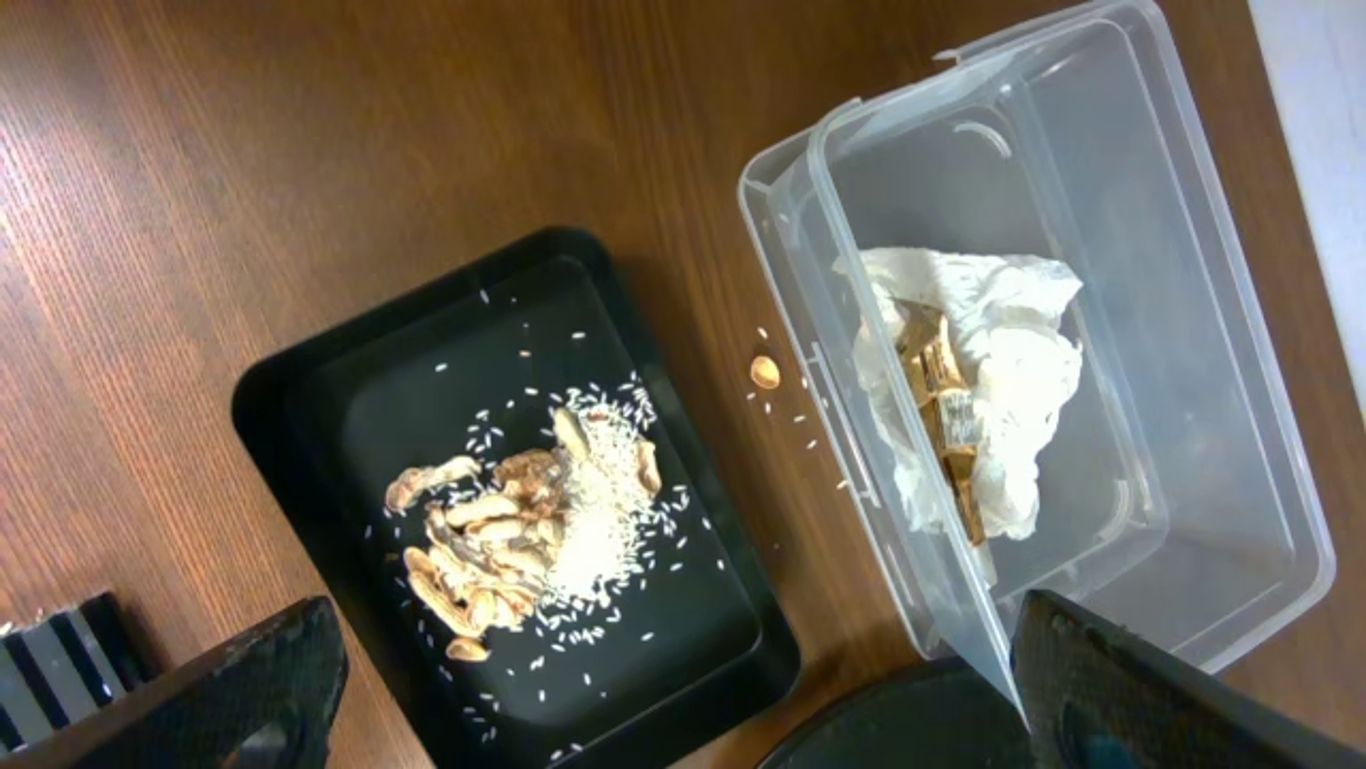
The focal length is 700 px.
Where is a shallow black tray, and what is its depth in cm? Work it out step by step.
Location: (348, 406)
Edges: (349, 619), (698, 445)
Span in pixels = √((698 − 349)² + (619 − 445)²) = 390 px
Real span ≈ 19.8 cm
Distance = focal length × real span / span in pixels = 700 × 19.8 / 390 = 35.5 cm
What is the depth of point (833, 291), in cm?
36.8
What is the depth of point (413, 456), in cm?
36.0
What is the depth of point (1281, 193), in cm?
46.0
